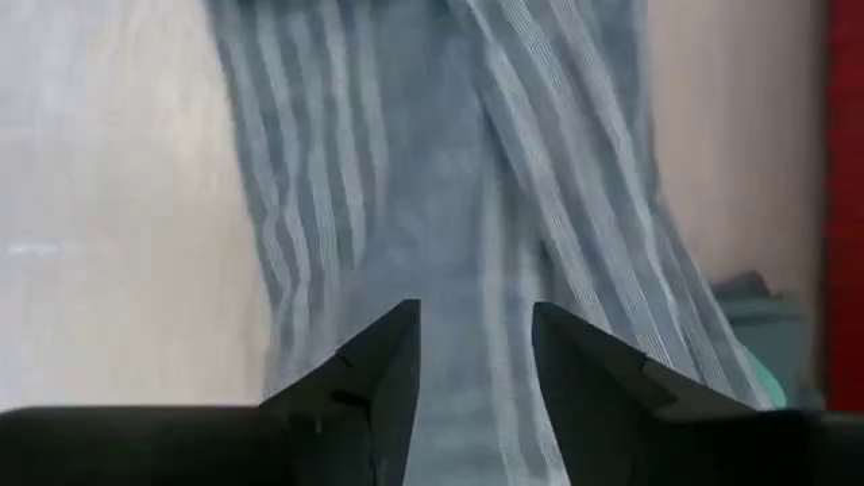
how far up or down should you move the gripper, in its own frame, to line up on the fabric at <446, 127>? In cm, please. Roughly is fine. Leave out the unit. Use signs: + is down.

-4

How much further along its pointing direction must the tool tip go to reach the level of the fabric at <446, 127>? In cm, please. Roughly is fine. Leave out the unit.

11

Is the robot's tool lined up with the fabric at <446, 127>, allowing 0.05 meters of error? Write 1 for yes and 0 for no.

1

